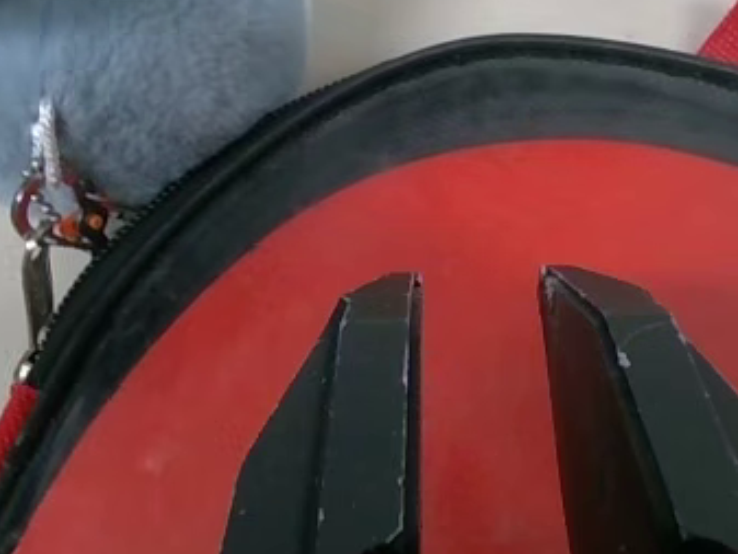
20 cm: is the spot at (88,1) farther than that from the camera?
nope
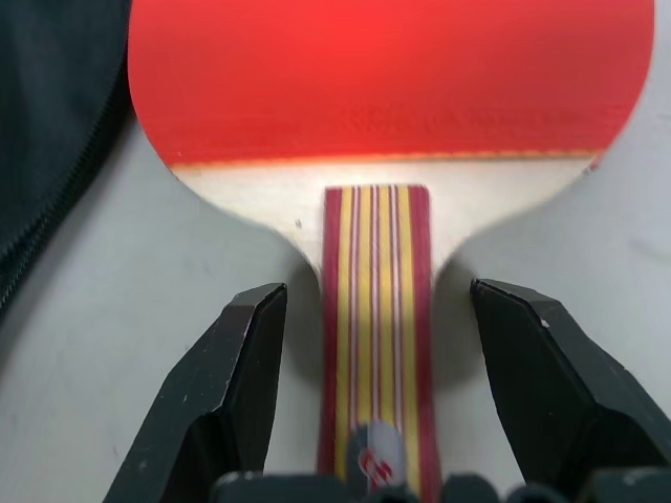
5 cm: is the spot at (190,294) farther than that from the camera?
yep
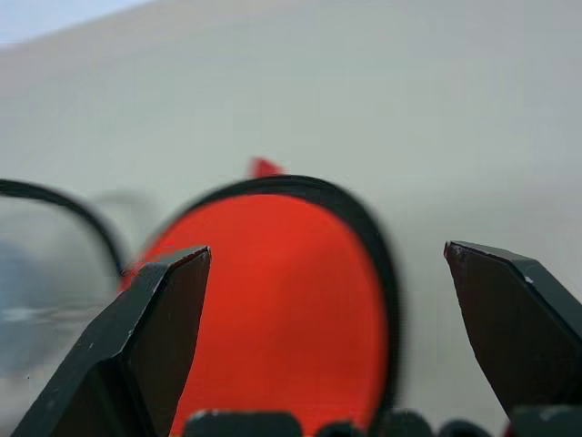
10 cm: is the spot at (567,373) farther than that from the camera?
nope
